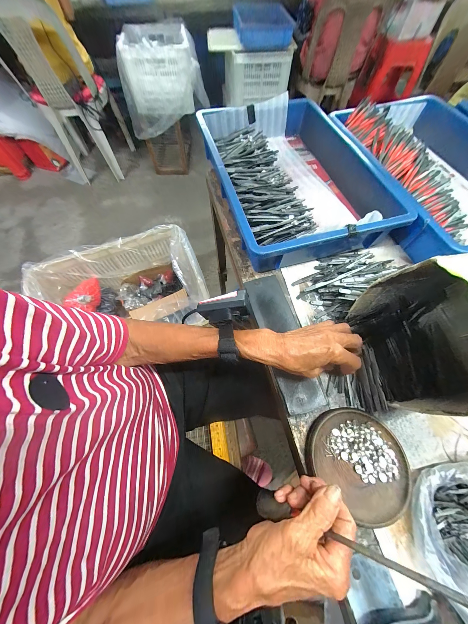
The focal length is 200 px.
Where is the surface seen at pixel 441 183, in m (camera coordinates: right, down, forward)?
(0.382, -0.238, 0.377)

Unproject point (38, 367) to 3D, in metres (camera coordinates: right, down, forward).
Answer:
(-0.163, 0.046, 0.171)

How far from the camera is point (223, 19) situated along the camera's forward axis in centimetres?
106.7

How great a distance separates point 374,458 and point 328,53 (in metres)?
1.822

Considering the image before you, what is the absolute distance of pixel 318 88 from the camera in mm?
1241

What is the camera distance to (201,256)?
3.920ft

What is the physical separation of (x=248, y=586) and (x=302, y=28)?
1931 millimetres

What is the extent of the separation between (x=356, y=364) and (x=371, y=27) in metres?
1.720

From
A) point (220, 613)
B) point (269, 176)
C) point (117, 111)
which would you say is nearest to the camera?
point (220, 613)

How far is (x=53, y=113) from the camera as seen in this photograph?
3.461 feet

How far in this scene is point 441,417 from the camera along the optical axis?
0.275 metres

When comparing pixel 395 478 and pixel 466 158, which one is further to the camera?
pixel 466 158

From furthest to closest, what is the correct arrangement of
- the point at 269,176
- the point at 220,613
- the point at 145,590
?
the point at 269,176, the point at 145,590, the point at 220,613

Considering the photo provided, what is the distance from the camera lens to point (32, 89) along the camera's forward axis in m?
0.967

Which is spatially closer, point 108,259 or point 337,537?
point 337,537

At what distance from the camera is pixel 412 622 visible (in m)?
0.189

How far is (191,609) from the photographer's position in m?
0.184

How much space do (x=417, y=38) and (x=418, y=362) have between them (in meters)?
2.032

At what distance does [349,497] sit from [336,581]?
0.090 m

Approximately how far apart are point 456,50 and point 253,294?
4.625ft

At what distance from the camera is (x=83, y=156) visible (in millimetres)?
1415

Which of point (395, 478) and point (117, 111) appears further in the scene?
point (117, 111)

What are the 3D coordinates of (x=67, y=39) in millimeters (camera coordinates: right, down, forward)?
(-680, -1117, 836)
